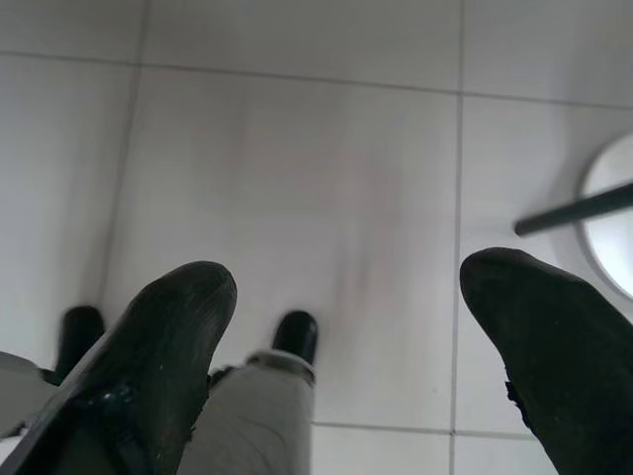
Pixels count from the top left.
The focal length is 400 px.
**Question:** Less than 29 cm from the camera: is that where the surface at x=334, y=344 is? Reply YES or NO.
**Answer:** NO.

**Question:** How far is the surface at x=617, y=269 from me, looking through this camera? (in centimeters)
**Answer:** 59.6 cm.

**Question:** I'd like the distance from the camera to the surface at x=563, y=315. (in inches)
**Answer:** 2.7 in.

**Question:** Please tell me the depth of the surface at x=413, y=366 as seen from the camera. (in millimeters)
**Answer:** 608 mm.

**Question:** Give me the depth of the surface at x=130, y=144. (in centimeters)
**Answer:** 66.0 cm.

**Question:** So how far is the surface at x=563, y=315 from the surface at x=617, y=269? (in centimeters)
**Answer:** 67.0 cm.

